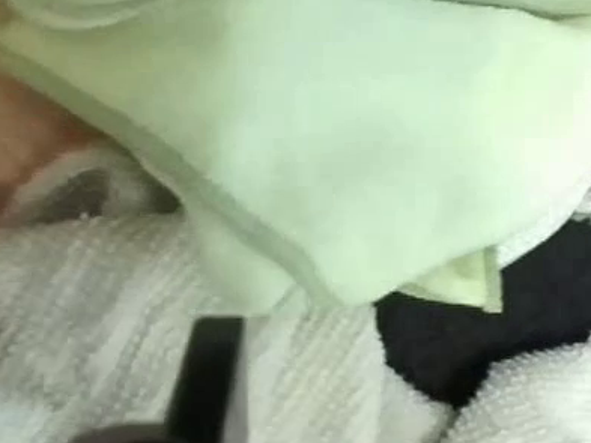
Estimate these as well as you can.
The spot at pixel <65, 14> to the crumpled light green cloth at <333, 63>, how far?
I'd say 5.9 centimeters.

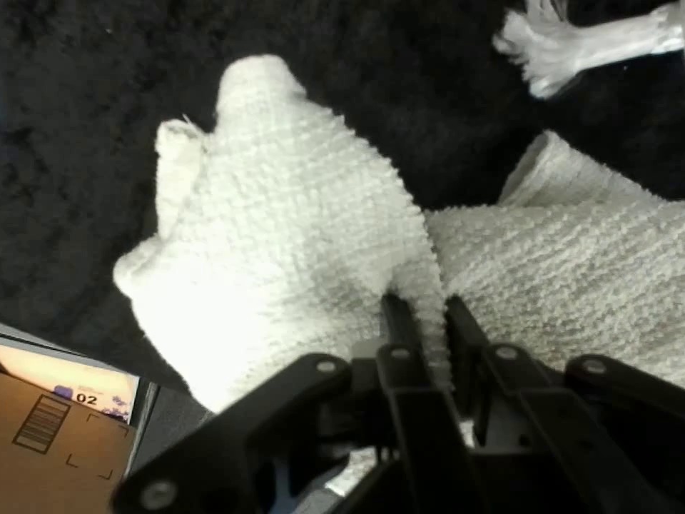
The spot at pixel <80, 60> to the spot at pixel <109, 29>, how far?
I'd say 1.3 centimeters.

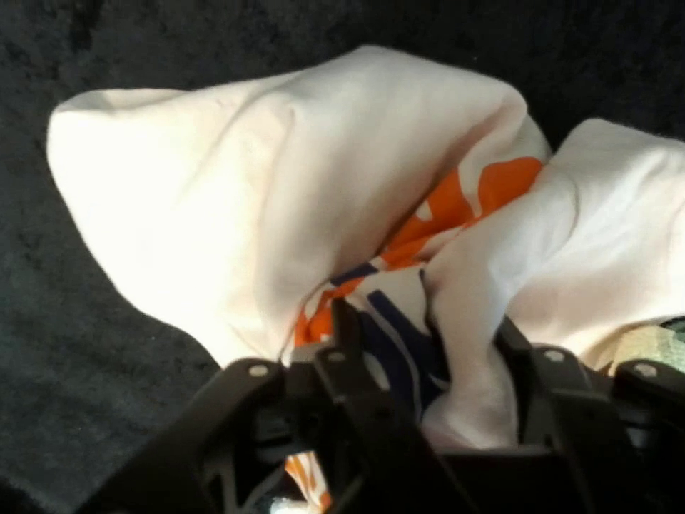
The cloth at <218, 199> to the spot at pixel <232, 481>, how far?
I'd say 8.1 centimeters.

